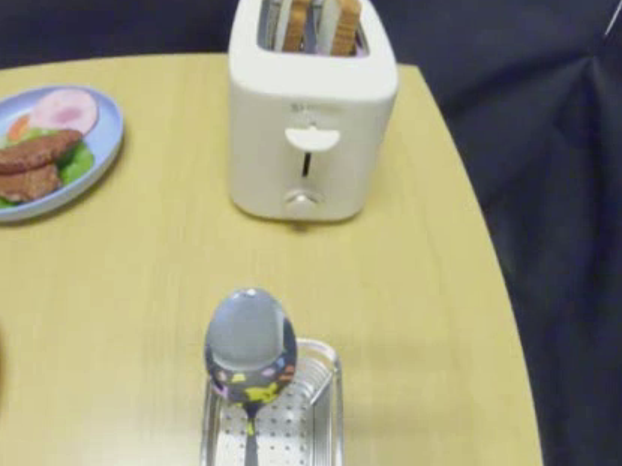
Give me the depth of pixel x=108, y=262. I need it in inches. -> About 15.4 in
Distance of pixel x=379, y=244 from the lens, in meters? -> About 0.443 m
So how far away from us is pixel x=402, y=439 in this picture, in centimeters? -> About 31.6 cm
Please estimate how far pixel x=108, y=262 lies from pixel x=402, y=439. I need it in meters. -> About 0.292 m
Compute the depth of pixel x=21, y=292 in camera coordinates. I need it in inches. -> About 14.1 in
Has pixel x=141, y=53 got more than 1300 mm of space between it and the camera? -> No
